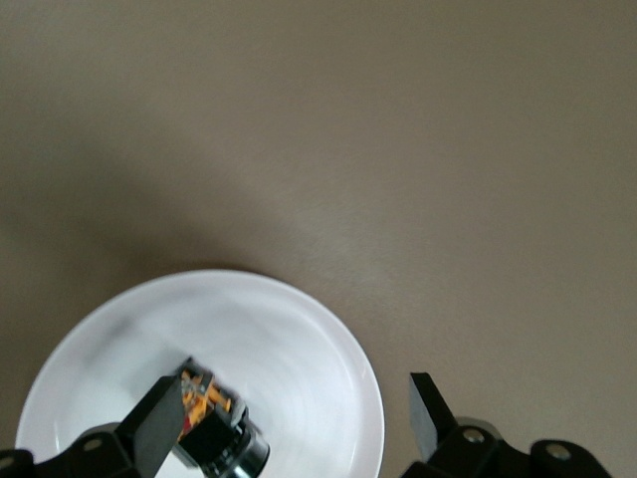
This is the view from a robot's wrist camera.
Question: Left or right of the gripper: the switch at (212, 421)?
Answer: That's left.

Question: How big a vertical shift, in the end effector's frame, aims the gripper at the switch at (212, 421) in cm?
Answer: You need 2.9 centimeters down.

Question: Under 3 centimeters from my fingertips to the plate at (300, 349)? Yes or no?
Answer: No.

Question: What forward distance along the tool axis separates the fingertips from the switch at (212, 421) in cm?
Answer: Still 1.7 centimeters.

